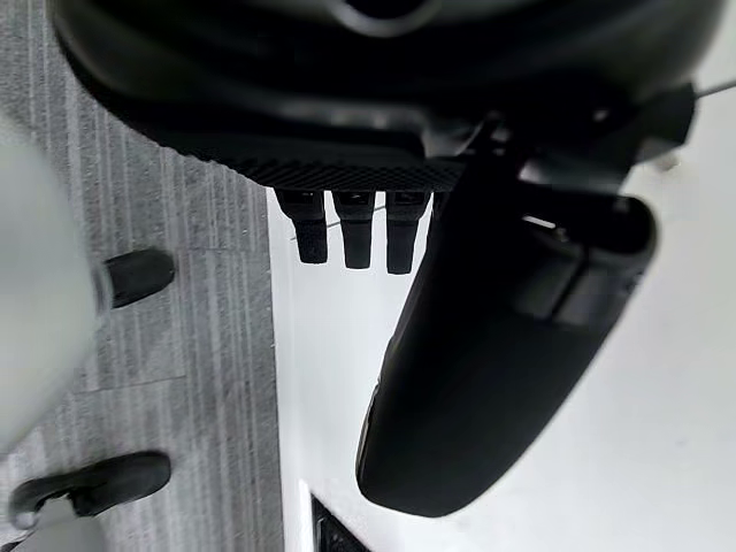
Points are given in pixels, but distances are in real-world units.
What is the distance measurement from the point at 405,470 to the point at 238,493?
708 mm

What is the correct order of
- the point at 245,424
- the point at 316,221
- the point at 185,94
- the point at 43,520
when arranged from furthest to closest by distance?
the point at 245,424 → the point at 43,520 → the point at 316,221 → the point at 185,94

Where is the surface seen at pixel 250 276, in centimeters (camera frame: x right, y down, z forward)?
(-25.4, -3.6, 64.6)

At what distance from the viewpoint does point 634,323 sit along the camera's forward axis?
18.8 centimetres

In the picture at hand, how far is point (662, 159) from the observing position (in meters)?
0.172

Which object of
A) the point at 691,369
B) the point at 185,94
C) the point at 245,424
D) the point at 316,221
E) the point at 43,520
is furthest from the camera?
the point at 245,424

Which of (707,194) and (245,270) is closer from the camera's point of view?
(707,194)

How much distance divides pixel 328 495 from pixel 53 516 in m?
0.362

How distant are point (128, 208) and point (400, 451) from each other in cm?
64.7

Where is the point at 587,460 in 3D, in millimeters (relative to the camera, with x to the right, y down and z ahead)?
(124, 102, 212)

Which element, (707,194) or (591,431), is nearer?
(707,194)

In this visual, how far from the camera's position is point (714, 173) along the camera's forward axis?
0.159m

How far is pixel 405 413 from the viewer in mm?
60

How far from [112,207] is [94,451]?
372 millimetres

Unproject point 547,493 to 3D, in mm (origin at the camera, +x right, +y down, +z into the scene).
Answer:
(111, 135, 235)

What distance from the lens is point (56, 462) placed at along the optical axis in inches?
19.24

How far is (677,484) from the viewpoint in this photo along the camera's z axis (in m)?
0.175

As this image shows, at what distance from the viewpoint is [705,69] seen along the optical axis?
0.515 feet

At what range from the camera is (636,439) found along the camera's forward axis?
0.190 meters

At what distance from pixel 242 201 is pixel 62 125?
0.862ft

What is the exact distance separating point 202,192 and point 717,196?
26.07 inches

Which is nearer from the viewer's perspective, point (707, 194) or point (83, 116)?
point (707, 194)

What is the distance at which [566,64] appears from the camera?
0.131ft
